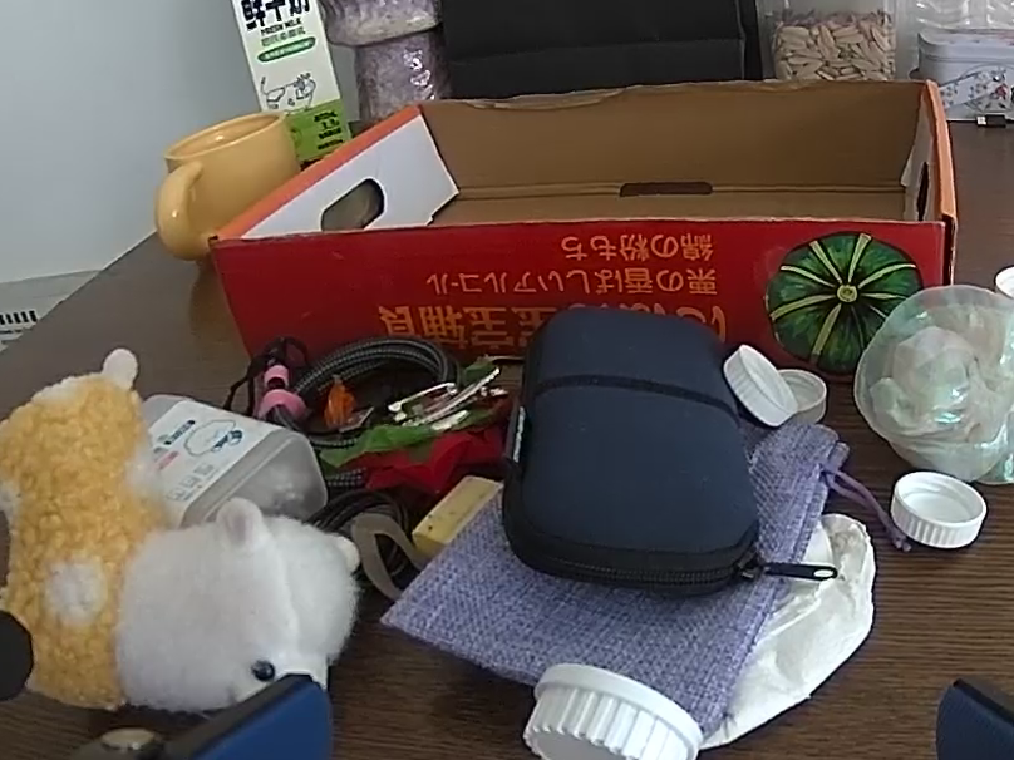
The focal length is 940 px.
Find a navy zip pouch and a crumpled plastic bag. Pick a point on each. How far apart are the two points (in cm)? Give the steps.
Navy zip pouch: at (630, 458), depth ≈ 26.7 cm
Crumpled plastic bag: at (955, 385), depth ≈ 27.6 cm
Gap in the image plane ≈ 10.3 cm
Depth gap = 27.6 - 26.7 = 0.9 cm
Straight-line distance = √(gap in the image plane² + depth gap²) = √(10.3² + 0.9²) = 10.3 cm
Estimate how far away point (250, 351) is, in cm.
43.3
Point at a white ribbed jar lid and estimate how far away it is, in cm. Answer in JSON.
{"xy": [610, 731], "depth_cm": 20.1}
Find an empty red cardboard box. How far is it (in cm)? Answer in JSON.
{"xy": [586, 280], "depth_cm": 36.4}
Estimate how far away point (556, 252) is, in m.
0.36
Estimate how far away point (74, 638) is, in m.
0.23
